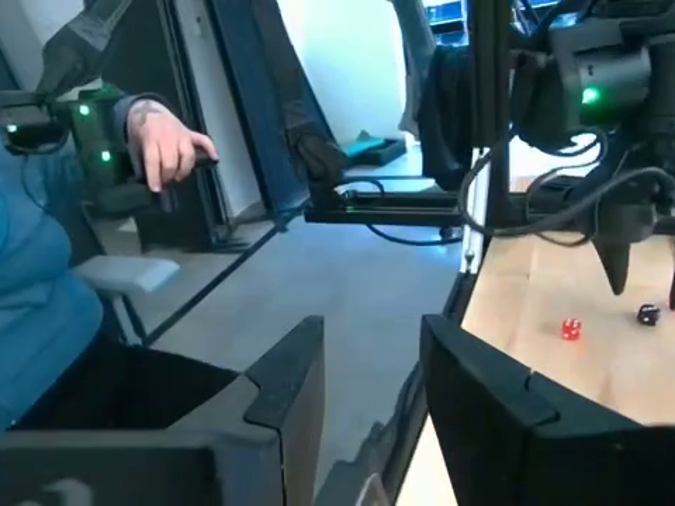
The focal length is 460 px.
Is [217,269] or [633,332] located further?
[217,269]

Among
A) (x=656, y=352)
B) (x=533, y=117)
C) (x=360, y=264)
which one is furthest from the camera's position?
(x=360, y=264)

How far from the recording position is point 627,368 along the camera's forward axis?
1.165 feet

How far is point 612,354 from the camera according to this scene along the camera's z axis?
0.369 metres

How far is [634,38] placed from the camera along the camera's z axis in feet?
0.978

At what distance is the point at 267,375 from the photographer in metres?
0.073

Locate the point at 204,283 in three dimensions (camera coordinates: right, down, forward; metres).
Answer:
(-0.674, 0.153, 2.303)

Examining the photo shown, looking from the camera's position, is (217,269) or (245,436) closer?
(245,436)

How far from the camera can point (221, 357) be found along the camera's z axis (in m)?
1.757

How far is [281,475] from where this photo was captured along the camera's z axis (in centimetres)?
5.9

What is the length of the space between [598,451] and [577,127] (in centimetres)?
30.7

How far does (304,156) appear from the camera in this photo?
2.134 feet

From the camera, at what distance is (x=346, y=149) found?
11.295 feet

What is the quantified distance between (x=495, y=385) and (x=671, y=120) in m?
0.330

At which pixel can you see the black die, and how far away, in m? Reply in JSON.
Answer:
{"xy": [648, 315], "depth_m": 0.388}

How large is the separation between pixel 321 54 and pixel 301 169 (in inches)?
111.67

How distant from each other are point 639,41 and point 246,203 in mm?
2757

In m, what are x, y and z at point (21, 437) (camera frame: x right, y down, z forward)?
(-0.025, 0.014, 0.035)
